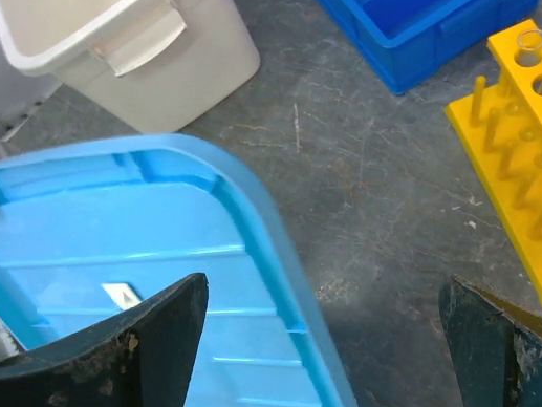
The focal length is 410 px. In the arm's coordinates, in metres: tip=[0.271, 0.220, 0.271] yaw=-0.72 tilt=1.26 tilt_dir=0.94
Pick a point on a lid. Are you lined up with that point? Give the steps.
Lid: pixel (102, 221)
Spot straight below the gripper: (400, 345)
Error right in the image ~ -0.121 m
Error up in the image ~ 0.045 m
Image right, in the arm's axes = (cos(yaw), sin(yaw)) = (cos(-0.72), sin(-0.72)) = (0.752, -0.659)
Image up, in the arm's axes = (-sin(yaw), cos(yaw)) = (0.659, 0.752)
Move = error right * image right + error up * image up = -0.121 * (0.752, -0.659) + 0.045 * (0.659, 0.752) = (-0.061, 0.114) m
Target = tip + move = (0.271, 0.220) + (-0.061, 0.114) = (0.210, 0.334) m
Length of the move = sqrt((-0.061)**2 + 0.114**2) = 0.129 m
Lined up (within 0.02 m)? 0.129 >= 0.02, so no
